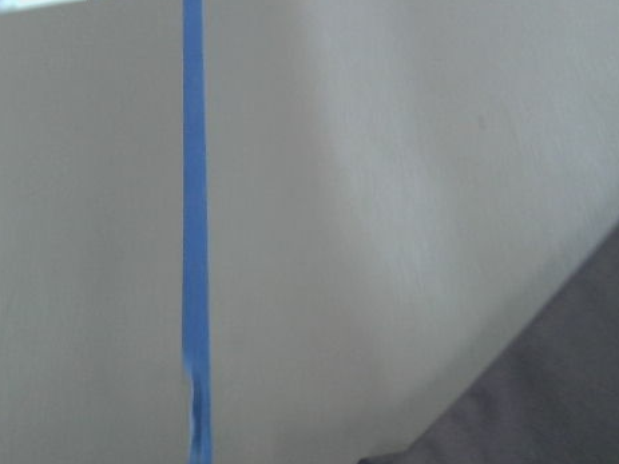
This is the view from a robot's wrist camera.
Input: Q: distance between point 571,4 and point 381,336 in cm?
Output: 18.3 centimeters or so.
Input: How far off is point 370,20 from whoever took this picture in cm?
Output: I'd say 29.5 centimeters.
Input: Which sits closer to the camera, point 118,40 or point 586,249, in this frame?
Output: Point 586,249 is nearer the lens.
